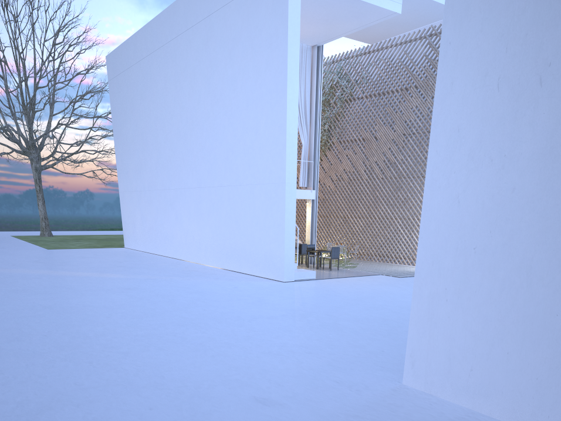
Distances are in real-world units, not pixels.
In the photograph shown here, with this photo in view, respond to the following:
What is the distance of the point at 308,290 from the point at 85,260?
5.49 m

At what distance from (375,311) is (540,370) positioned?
10.2 feet

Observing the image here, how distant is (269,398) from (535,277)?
1.49 metres

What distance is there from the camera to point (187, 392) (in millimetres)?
2697

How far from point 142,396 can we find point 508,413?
2016 mm

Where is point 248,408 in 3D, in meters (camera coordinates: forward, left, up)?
(2.46, 0.18, -1.02)

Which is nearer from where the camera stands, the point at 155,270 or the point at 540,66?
the point at 540,66

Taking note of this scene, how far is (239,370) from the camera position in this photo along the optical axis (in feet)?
10.3

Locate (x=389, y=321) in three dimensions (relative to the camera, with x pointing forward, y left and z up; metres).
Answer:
(4.79, -1.09, -1.04)

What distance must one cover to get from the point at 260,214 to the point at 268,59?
2003 millimetres

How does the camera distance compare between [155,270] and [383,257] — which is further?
[383,257]

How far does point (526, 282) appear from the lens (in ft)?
7.67

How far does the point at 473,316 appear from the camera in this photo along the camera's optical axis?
8.36 ft

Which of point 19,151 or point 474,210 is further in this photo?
point 19,151

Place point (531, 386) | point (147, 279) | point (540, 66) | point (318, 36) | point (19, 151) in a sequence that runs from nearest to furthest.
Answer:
point (531, 386)
point (540, 66)
point (147, 279)
point (318, 36)
point (19, 151)

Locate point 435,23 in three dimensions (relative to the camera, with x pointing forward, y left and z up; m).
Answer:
(11.82, -3.15, 3.50)

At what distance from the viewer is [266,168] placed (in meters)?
7.91

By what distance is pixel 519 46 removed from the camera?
2540mm

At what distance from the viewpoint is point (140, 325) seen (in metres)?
4.44

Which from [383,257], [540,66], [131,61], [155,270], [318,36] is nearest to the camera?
[540,66]

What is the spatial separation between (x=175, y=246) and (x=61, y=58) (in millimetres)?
10718

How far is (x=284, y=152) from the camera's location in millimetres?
7525

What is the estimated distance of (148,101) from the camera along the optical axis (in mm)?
11660
